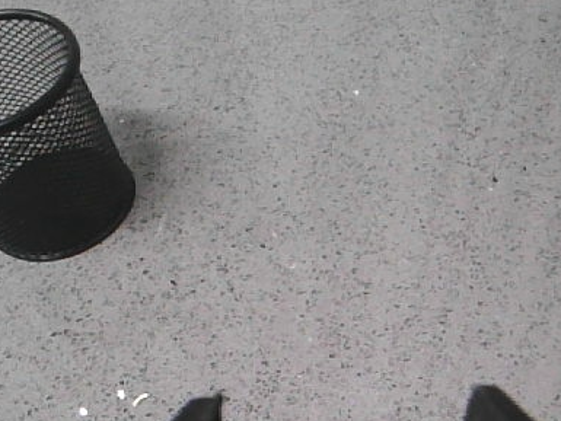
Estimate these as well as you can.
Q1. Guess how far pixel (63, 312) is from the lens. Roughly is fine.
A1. Approx. 37 centimeters

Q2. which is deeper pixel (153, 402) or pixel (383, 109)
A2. Pixel (383, 109)

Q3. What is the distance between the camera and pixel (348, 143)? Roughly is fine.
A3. Approx. 42 centimeters

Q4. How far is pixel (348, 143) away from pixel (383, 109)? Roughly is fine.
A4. Approx. 3 centimeters

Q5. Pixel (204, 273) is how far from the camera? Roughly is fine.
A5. Approx. 37 centimeters

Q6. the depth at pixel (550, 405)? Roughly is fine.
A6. Approx. 30 centimeters

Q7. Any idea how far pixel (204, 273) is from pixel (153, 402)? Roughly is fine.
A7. Approx. 7 centimeters

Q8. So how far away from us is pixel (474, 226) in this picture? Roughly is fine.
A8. Approx. 37 centimeters

